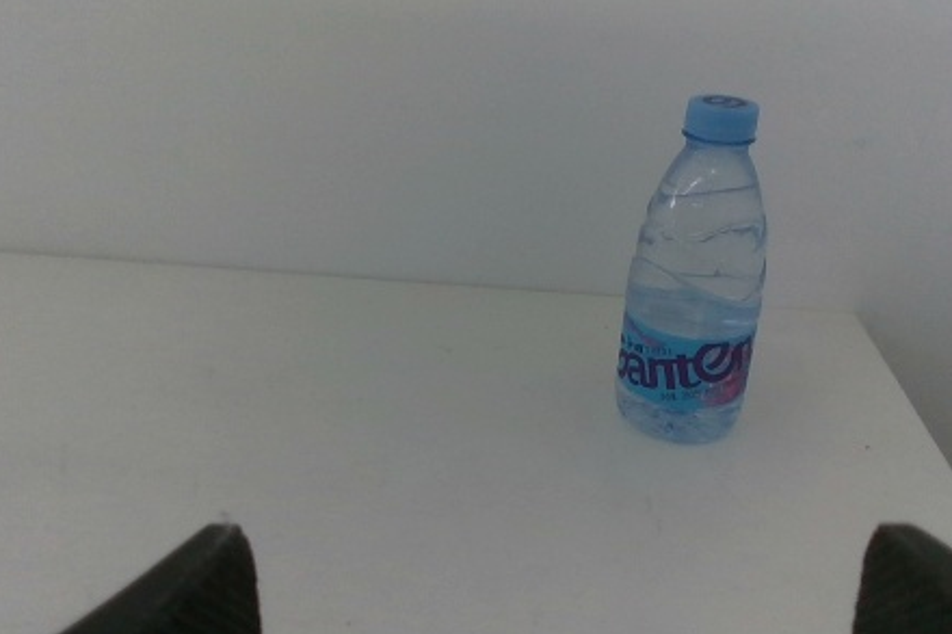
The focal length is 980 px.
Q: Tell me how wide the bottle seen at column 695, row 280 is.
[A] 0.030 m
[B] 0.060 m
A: B
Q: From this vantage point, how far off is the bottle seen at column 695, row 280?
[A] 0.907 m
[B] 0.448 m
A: B
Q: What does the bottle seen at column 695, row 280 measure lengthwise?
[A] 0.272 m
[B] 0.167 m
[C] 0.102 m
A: B
